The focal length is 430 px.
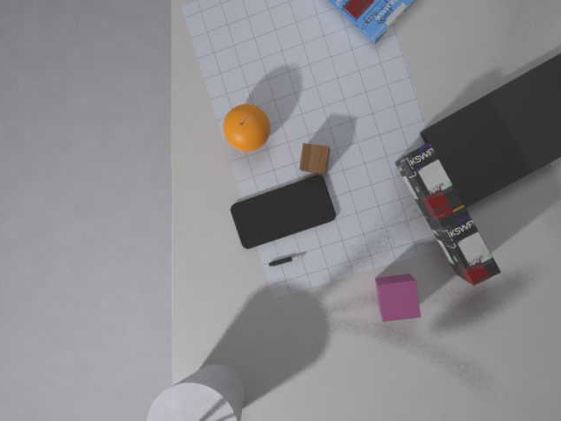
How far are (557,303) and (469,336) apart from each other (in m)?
0.134

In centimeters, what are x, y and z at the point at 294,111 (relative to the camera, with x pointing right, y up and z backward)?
(2.3, 15.0, -65.4)

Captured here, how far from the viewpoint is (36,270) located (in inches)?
62.26

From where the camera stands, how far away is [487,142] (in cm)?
59.4

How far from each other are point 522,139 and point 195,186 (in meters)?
0.483

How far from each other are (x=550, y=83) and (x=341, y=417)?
571mm

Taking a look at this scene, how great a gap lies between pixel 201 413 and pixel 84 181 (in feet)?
3.925

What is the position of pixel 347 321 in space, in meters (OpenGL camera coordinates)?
(0.102, -0.168, -0.650)

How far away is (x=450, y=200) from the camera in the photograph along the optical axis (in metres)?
0.539

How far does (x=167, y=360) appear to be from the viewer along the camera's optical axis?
1.518 m

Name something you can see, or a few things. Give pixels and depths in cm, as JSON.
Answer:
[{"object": "box", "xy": [447, 215], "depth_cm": 54.0}, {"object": "cube", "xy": [315, 158], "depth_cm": 61.3}, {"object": "phone", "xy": [283, 211], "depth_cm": 65.2}]

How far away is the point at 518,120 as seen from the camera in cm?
58.7

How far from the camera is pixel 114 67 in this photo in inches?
59.81

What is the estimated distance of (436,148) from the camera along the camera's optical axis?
0.604 metres

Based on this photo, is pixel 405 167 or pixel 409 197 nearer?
pixel 405 167

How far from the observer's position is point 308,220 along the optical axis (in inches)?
25.46

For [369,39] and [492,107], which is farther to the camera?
[369,39]
